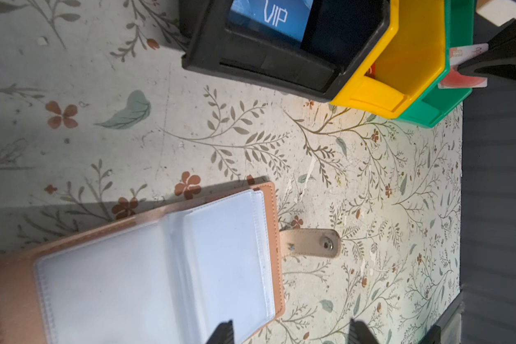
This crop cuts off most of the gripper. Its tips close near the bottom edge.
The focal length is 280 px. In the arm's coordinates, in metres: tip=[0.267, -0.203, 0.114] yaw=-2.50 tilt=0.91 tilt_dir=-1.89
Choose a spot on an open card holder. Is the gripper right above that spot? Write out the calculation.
Open card holder: pixel (134, 296)
Going straight down, the gripper lands at: (171, 274)
Offset right in the picture ≈ -0.019 m
Offset up in the picture ≈ -0.007 m
Picture right, in the arm's axes = (cos(yaw), sin(yaw)) = (cos(-2.50), sin(-2.50)) = (-0.801, -0.598)
Picture up, in the arm's axes = (-sin(yaw), cos(yaw)) = (0.598, -0.801)
Move = offset right × picture right + offset up × picture up = -0.019 × (-0.801, -0.598) + (-0.007) × (0.598, -0.801) = (0.011, 0.017) m
Target = tip + move = (0.267, -0.203) + (0.011, 0.017) = (0.278, -0.186) m
Length of the move = √(0.011² + 0.017²) = 0.02025 m
Lined up (within 0.02 m)? 0.02025 ≥ 0.02, so no
